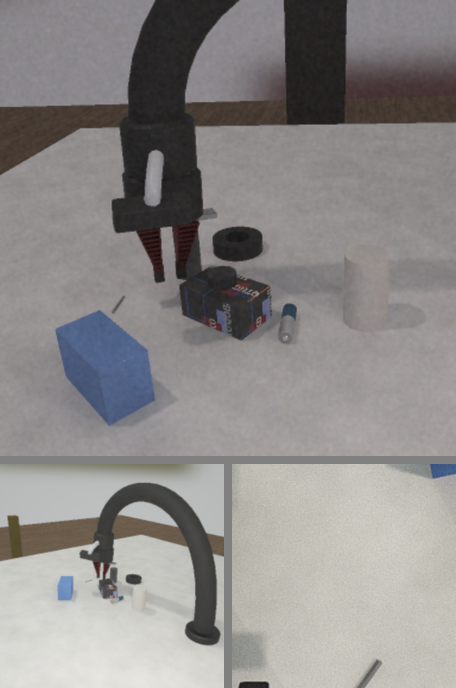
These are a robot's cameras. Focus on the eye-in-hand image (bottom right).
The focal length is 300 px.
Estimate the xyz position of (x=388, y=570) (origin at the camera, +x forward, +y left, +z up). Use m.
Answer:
(0.130, -0.018, 0.002)

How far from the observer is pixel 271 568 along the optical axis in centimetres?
11.9

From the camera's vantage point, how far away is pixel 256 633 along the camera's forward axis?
0.12 meters

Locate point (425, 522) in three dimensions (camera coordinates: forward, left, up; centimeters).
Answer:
(12.9, -3.1, 2.0)

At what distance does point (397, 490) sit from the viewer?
0.12 metres

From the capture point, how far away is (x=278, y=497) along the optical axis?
0.12 meters

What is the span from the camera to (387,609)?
133mm

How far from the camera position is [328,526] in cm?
12.1

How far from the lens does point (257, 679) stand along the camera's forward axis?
0.13 m

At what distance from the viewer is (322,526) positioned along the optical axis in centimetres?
12.0

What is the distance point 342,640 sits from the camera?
132 millimetres

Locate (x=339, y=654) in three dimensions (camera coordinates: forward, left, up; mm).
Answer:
(133, 2, -35)
